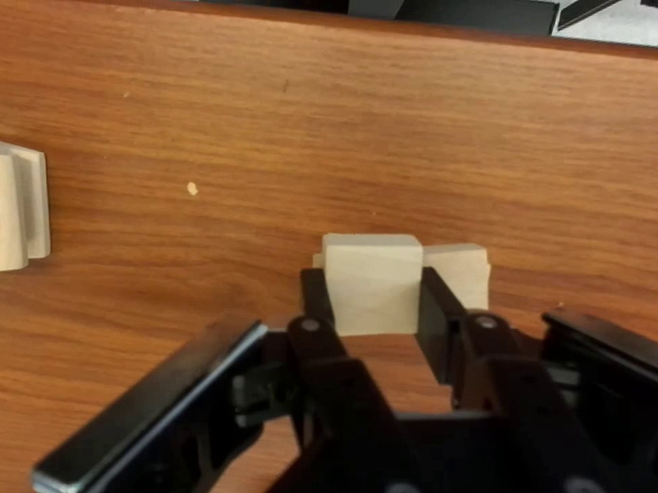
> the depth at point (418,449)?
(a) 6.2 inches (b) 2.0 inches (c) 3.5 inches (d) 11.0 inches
c
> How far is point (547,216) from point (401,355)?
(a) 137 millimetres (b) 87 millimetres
b
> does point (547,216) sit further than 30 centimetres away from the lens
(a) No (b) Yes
a
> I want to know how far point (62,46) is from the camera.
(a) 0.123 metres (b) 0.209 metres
b
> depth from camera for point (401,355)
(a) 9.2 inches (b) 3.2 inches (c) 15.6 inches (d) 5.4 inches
a
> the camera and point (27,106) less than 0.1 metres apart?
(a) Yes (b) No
b
